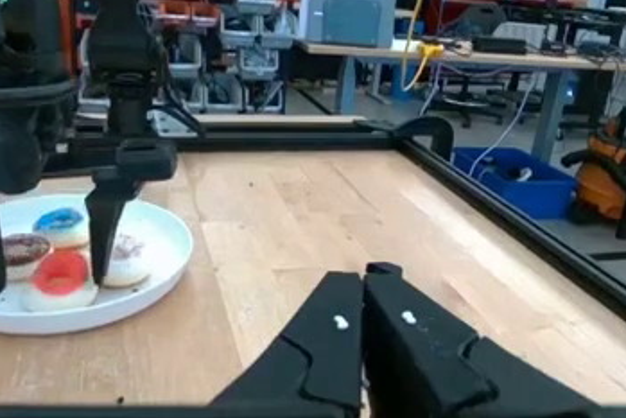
the blue donut axial distance ahead of gripper: 345 millimetres
the blue donut L/R of the fingertips: Left
